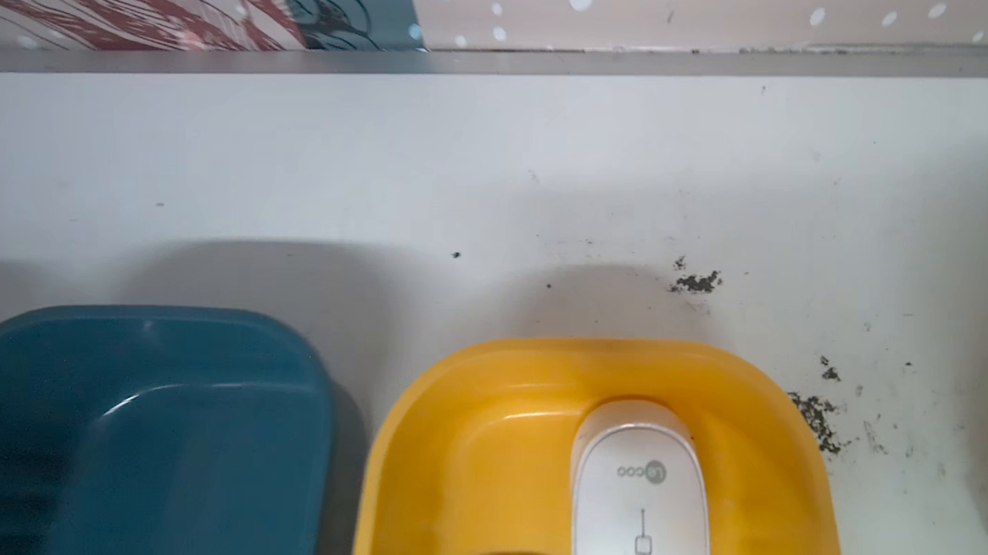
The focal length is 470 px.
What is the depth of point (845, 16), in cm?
32.5
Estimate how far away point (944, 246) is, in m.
0.269
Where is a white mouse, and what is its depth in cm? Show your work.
Position in the image: (639, 493)
Edge pixels: (572, 533), (708, 531)
Apparent size = √((708 - 572)² + (533 - 531)²) = 136 px
Physical size ≈ 5.7 cm
Distance = focal length × physical size / apparent size = 470 × 5.7 / 136 = 19.7 cm
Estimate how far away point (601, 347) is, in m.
0.182
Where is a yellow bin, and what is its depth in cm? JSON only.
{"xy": [466, 490], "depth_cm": 22.3}
